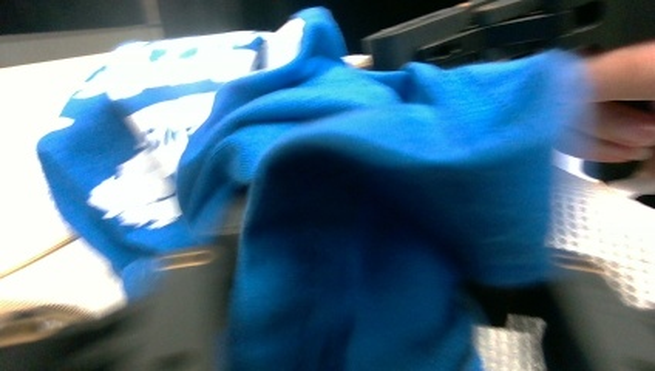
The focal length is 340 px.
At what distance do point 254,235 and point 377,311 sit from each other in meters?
0.032

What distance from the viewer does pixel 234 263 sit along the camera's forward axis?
72mm

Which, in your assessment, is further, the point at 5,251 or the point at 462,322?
the point at 5,251

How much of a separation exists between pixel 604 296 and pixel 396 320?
0.038 m

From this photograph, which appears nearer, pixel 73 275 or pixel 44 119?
pixel 73 275

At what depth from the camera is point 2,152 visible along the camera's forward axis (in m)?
0.227

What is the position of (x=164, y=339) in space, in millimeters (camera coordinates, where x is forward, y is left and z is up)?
(55, 27, -25)

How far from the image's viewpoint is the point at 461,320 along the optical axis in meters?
0.072

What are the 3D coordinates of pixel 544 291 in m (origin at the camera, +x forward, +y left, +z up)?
(0.062, -0.040, -0.020)

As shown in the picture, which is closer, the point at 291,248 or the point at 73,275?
the point at 291,248

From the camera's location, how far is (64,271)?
159 millimetres

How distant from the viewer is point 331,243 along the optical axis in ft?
0.240

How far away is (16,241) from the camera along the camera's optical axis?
17.0 centimetres

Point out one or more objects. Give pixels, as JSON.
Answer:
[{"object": "shirt", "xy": [371, 215]}]

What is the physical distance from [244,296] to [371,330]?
1.14 inches

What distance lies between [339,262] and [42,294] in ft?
0.497

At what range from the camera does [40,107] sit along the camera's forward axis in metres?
0.282

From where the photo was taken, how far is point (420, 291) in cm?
7.1
